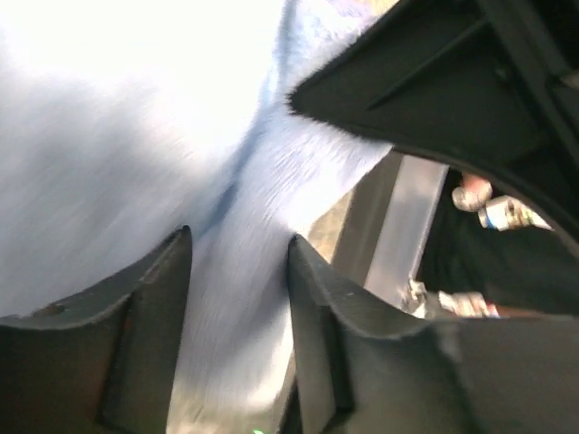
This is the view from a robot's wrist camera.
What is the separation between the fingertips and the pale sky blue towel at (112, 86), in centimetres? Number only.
7.0

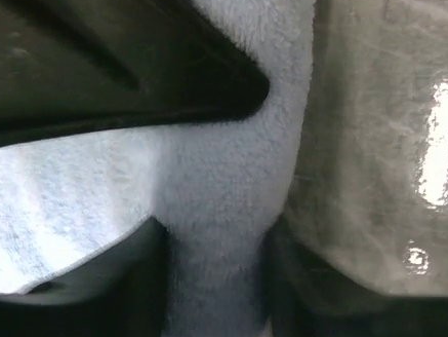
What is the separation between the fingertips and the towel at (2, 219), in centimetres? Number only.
10.5

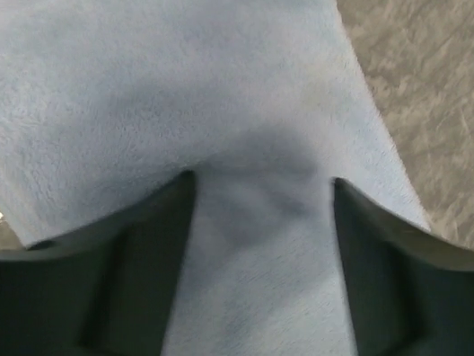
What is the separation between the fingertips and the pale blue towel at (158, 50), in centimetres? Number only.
7.1

